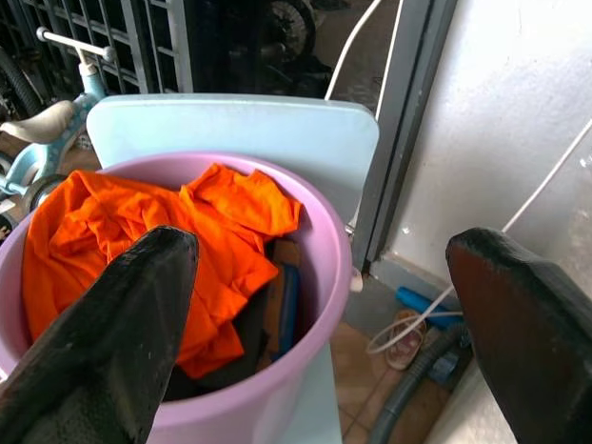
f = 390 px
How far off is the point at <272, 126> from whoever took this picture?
It's about 482 mm away.

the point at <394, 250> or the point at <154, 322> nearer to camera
It looks like the point at <154, 322> is nearer.

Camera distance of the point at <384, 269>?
It's 1046 mm away.

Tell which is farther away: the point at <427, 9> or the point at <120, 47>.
I'd go with the point at <120, 47>.

